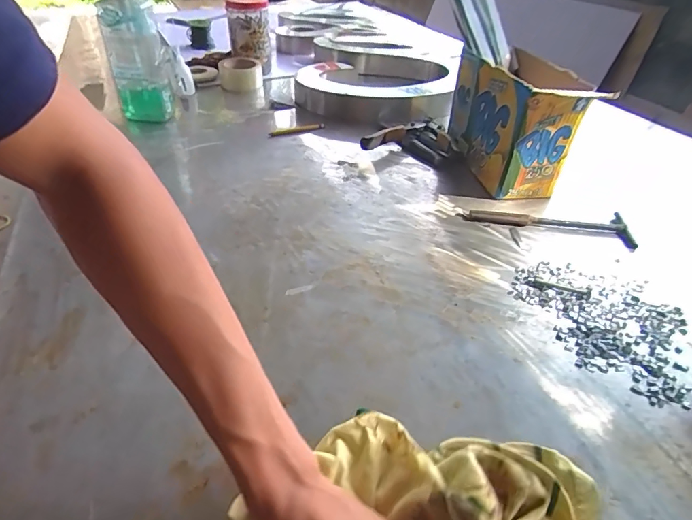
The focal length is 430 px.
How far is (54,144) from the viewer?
0.23 meters

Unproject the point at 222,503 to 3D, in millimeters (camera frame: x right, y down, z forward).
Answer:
(-92, 182, 325)

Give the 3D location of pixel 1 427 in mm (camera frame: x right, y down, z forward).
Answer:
(-292, 142, 368)

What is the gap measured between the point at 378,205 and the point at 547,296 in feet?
0.90

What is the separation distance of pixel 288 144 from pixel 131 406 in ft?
1.86

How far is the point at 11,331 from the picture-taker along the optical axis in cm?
44.9

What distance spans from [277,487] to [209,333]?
0.10 metres

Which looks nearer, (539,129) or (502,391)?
(502,391)

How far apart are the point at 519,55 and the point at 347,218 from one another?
43.7cm

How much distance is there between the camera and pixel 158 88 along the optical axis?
865mm

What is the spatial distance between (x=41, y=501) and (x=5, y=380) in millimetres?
138

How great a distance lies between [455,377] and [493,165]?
1.328ft

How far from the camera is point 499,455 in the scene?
32.9 centimetres

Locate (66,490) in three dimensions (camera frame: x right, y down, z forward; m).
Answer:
(-0.213, 0.175, 0.330)

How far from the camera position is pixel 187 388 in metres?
0.28

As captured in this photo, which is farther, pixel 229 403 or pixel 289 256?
pixel 289 256

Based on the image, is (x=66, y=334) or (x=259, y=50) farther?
(x=259, y=50)

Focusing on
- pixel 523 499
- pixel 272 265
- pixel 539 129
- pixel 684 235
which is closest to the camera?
pixel 523 499

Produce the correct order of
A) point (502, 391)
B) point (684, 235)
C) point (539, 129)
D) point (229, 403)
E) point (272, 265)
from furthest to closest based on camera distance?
point (684, 235), point (539, 129), point (272, 265), point (502, 391), point (229, 403)

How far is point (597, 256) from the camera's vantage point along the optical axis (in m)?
0.58

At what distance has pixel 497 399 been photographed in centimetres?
40.6

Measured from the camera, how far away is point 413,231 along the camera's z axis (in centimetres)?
62.3

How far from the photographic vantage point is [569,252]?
0.59m
